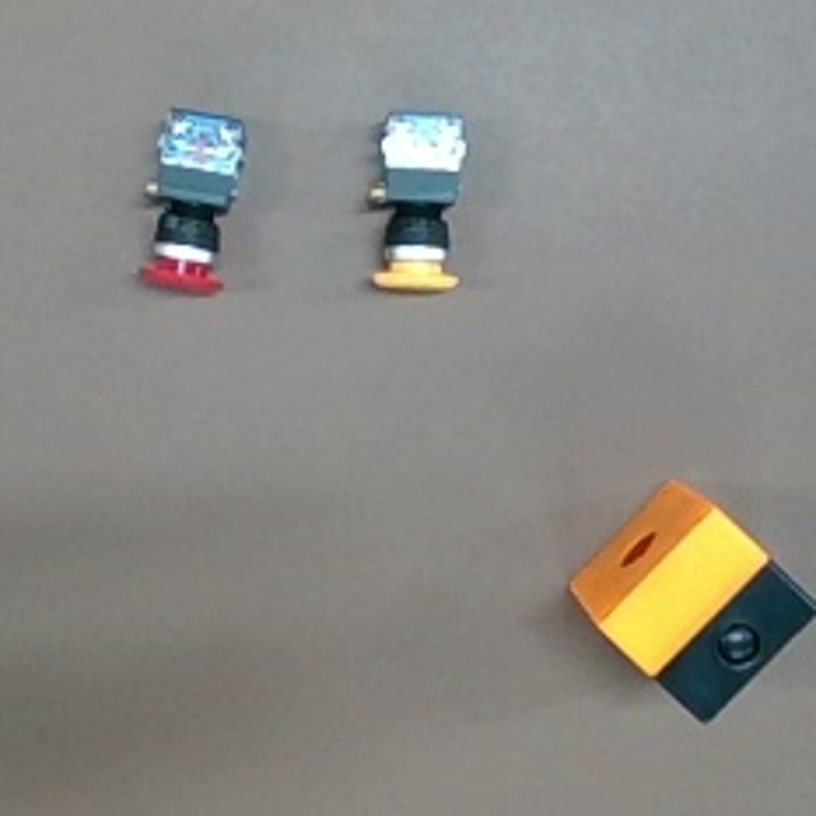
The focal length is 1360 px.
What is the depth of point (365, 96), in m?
0.622
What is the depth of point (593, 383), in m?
0.636
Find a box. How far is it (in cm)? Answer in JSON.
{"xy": [695, 600], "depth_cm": 57.0}
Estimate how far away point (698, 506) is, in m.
0.583
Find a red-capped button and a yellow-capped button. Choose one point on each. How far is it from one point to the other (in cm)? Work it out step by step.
Red-capped button: pixel (197, 197), depth ≈ 60.0 cm
Yellow-capped button: pixel (418, 197), depth ≈ 60.2 cm
Difference in the image plane ≈ 9.8 cm
Depth difference = 60.2 - 60.0 = 0.2 cm
Total distance = sqrt(difference in the image plane^2 + depth difference^2) = sqrt(9.8^2 + 0.2^2) = 9.8 cm
